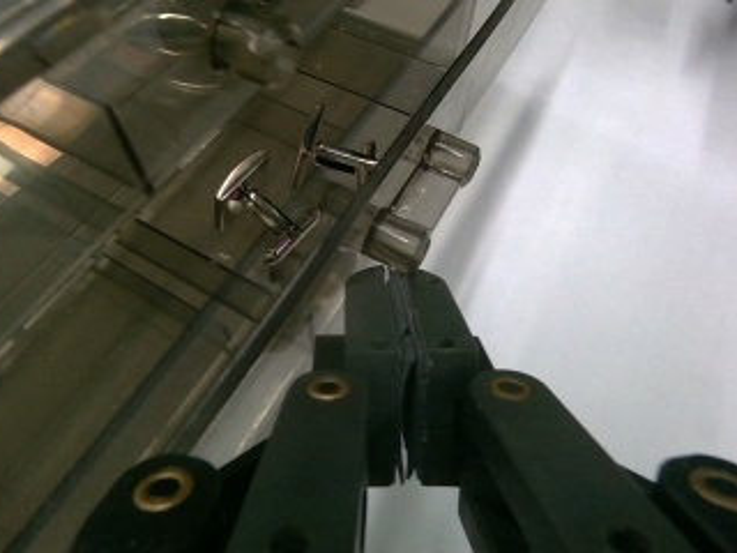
**Give me the range from the camera to point (523, 346). A rough figure will do.**
About 0.15 metres.

**I need to know if point (666, 480) is closer than 0.032 metres to the camera. Answer yes or no.**
no

**Of point (535, 266) and point (698, 107), which is a longer way from the camera?**
Point (698, 107), by depth.

**Need to know the nearer one: point (731, 180) or point (441, 362).**
Going with point (441, 362).

